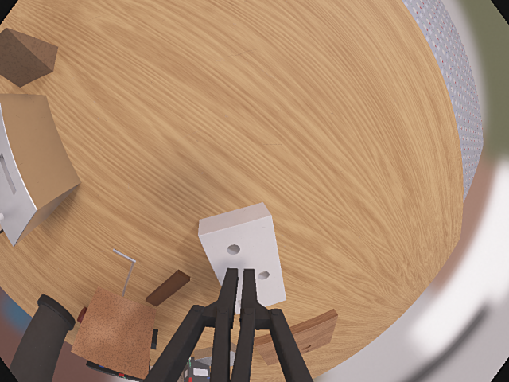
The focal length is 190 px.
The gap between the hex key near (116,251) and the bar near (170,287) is 2.9 cm.
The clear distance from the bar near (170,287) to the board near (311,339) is 18.2 cm.
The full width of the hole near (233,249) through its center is 1.1 cm.
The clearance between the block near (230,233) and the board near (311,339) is 13.7 cm.
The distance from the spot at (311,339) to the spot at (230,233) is 32.5 cm.
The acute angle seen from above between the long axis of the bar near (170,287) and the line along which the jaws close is 42 degrees.
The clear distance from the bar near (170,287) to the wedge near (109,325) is 1.5 cm.
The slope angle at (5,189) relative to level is 0 degrees.
